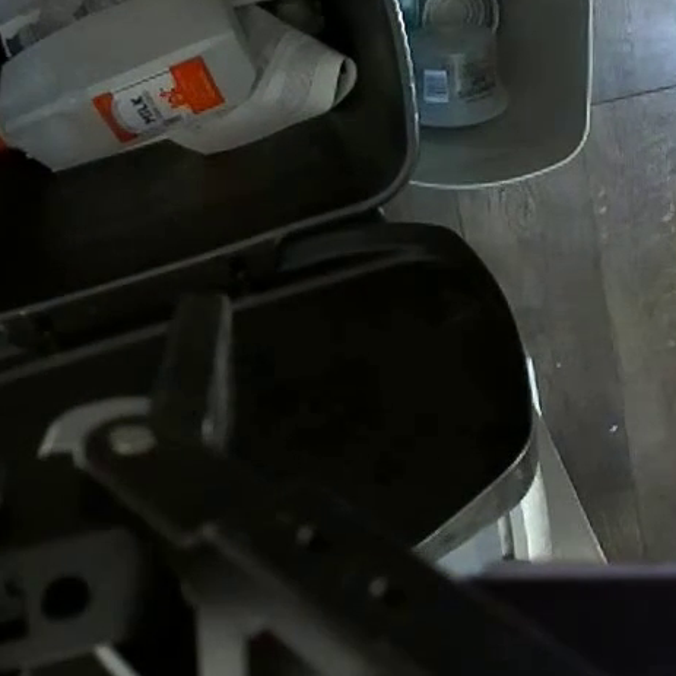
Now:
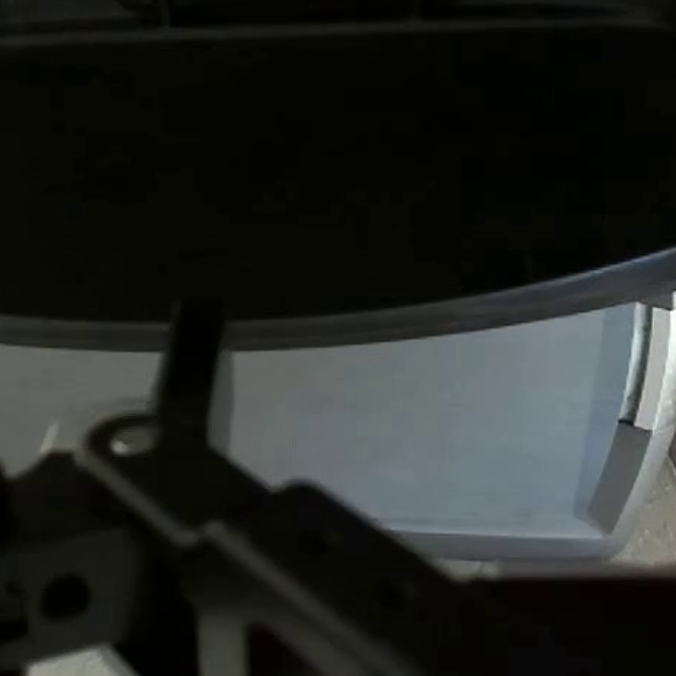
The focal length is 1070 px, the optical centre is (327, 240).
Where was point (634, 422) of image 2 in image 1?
[511, 559]
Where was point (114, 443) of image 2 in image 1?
on the gripper
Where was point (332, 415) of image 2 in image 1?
hidden
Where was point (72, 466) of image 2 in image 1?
on the gripper
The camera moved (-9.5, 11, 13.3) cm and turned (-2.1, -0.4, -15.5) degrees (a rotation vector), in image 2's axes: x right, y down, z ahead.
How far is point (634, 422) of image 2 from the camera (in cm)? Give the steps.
Match in image 1: (511, 559)
Lens distortion: small
Without the rotation = (511, 559) rotated by (2.1, 0.4, 15.5) degrees = (431, 555)
Parallax in x = 431 − 634 = -203 px
Pixels from centre = 431 − 327 = 104 px
Depth = (focal length × move right − pixels from centre × move ahead) ÷ parallax = (1070 × (-9.5) − 104 × 13.3) ÷ (-203) = (-10165 − 1383.2) ÷ (-203) = -11548.2 ÷ (-203) = 56.9 cm
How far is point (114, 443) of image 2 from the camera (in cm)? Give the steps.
Match in image 1: it moves with the camera, so can't triangulate
Estimated depth ≈ 11.4 cm
